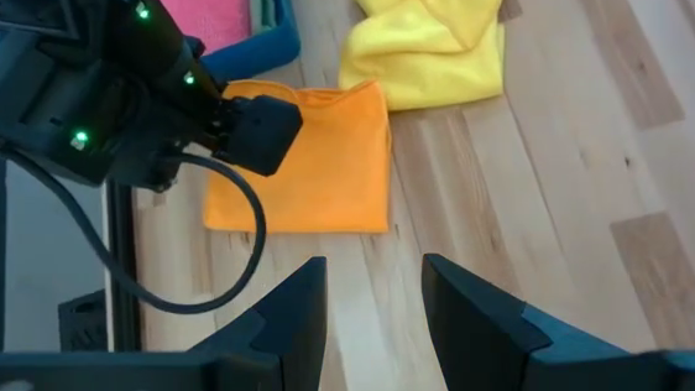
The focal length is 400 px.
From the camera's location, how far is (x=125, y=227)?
46.9cm

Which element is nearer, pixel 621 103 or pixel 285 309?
pixel 285 309

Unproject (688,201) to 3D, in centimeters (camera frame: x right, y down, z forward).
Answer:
(28.9, 0.5, 34.6)

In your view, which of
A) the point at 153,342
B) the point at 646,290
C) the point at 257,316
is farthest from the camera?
the point at 153,342

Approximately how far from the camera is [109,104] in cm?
22.4

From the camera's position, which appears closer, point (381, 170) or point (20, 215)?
point (381, 170)

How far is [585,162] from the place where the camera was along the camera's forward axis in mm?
373

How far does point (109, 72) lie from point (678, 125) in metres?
0.45

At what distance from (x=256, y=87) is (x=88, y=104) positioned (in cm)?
25.8

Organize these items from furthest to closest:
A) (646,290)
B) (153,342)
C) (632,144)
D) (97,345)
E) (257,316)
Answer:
(97,345) → (153,342) → (632,144) → (646,290) → (257,316)

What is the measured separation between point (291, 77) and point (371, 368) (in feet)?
1.08

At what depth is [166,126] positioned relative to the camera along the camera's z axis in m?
0.28

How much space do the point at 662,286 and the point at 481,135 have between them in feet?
0.65

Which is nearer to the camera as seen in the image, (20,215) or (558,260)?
(558,260)

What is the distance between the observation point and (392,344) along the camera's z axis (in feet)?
1.23

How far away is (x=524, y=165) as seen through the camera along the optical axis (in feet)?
1.26

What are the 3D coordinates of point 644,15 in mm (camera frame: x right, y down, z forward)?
(284, -172, 392)

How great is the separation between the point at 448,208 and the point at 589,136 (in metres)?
0.14

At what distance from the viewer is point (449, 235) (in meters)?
0.39

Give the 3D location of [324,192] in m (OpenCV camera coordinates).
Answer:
(-0.024, -0.003, 0.414)

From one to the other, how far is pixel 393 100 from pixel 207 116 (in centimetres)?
19.3

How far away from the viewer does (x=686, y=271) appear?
1.096 feet

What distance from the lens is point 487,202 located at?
38.5 centimetres
